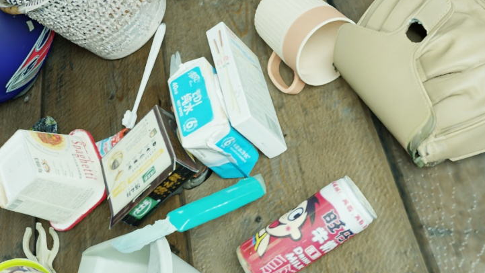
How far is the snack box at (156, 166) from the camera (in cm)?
75.4
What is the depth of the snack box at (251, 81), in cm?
72.6
